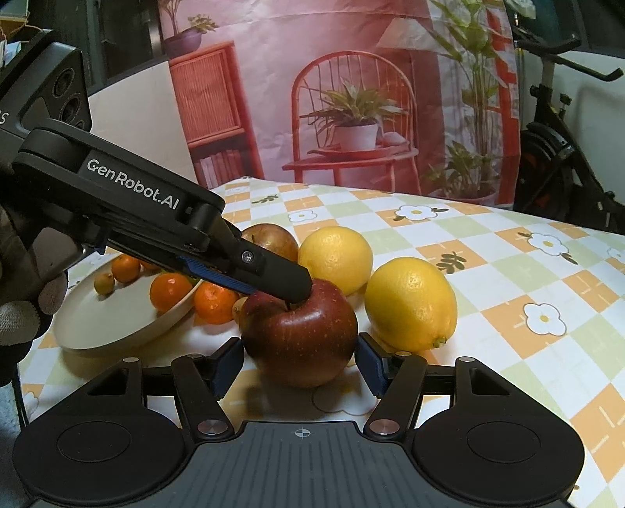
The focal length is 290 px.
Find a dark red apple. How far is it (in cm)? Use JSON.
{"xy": [302, 346], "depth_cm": 12.0}
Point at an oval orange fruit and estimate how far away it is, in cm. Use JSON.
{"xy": [168, 288], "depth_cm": 22.8}
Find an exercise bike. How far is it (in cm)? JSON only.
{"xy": [541, 198], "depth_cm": 87.8}
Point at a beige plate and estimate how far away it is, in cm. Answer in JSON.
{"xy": [92, 325], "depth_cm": 24.5}
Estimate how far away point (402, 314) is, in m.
0.15
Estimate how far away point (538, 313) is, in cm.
16.8
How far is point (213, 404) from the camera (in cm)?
6.6
